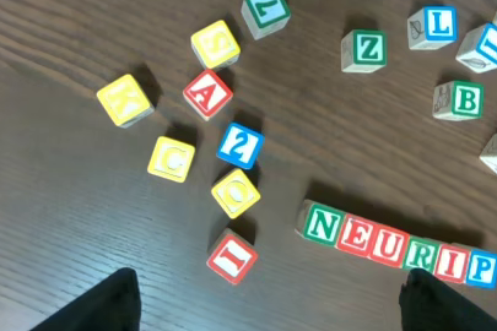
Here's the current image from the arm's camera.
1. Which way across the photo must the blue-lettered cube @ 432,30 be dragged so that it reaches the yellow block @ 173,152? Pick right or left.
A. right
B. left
B
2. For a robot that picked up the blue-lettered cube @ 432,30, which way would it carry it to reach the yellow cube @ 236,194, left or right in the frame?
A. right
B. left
B
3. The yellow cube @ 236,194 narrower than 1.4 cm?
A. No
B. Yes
A
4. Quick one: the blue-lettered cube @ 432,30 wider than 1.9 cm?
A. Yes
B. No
A
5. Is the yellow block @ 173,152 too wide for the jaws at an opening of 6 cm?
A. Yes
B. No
B
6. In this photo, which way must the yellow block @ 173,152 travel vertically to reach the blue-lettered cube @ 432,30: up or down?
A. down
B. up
B
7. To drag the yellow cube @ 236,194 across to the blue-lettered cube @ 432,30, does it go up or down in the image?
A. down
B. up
B
